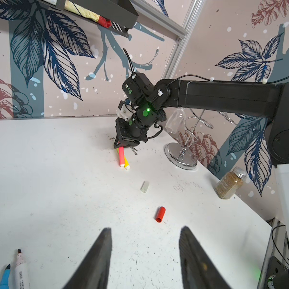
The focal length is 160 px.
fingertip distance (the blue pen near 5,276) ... 27.8 centimetres.
